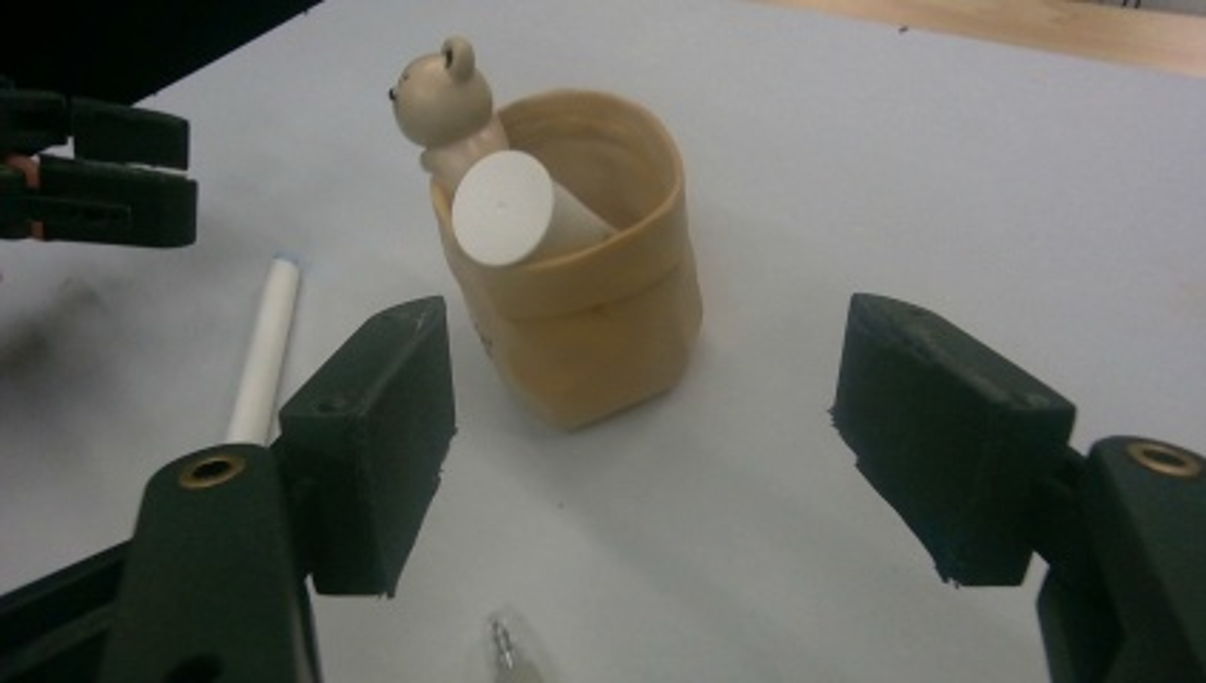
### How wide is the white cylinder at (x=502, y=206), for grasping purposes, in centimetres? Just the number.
2.8

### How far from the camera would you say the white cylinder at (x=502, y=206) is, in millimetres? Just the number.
142

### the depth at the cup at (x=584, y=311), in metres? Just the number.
0.156

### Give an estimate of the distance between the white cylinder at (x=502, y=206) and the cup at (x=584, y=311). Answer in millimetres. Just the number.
33

